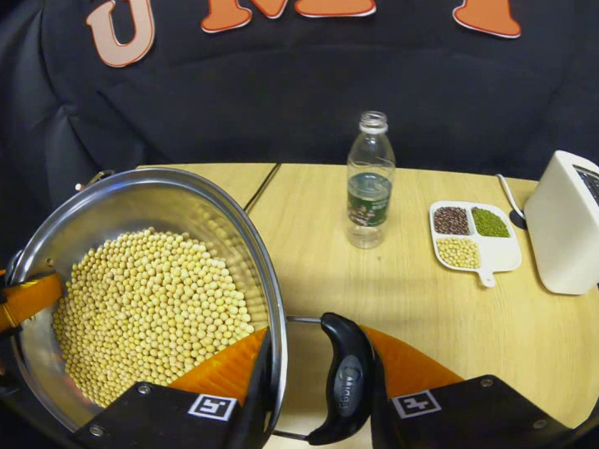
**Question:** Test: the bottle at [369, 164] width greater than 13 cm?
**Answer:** no

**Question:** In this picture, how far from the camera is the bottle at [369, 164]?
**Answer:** 29.3 cm

